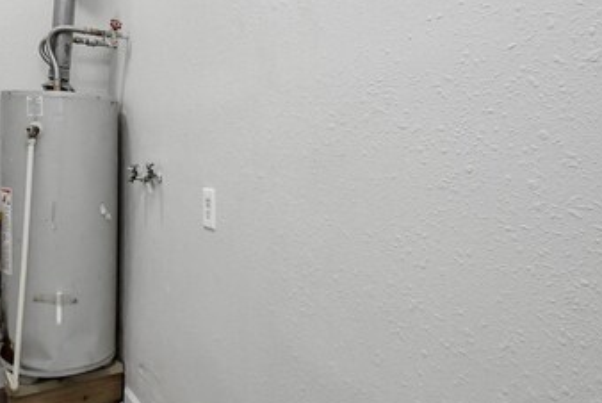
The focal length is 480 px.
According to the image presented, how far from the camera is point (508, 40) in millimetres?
717

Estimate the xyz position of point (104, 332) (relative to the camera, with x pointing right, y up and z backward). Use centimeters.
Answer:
(-83, -54, -197)

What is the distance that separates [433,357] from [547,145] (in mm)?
386

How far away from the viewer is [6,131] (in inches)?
68.4

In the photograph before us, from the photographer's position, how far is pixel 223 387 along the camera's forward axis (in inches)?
56.3

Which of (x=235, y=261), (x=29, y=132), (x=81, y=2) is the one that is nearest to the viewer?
(x=235, y=261)

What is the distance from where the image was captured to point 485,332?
798mm

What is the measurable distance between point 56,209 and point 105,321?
530mm

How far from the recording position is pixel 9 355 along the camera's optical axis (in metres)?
1.86

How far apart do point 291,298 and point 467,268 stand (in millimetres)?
460

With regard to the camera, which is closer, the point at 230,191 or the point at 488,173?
the point at 488,173

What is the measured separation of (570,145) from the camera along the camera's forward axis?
2.22 feet

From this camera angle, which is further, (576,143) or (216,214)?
(216,214)

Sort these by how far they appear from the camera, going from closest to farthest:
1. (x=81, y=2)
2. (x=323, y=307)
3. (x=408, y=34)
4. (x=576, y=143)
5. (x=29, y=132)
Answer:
(x=576, y=143) < (x=408, y=34) < (x=323, y=307) < (x=29, y=132) < (x=81, y=2)

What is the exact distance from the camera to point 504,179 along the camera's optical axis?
0.75 m

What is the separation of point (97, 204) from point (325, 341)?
1.19 metres

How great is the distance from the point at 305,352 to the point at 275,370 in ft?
0.46

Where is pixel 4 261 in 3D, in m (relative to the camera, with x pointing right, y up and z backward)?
(-1.21, -0.25, -1.83)

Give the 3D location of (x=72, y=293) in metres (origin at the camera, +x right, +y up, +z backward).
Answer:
(-0.91, -0.36, -1.83)

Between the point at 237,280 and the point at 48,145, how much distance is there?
3.17 ft

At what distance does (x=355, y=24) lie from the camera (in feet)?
3.04

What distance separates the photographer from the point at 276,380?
1.22 m

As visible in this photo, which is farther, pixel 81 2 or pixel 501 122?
pixel 81 2
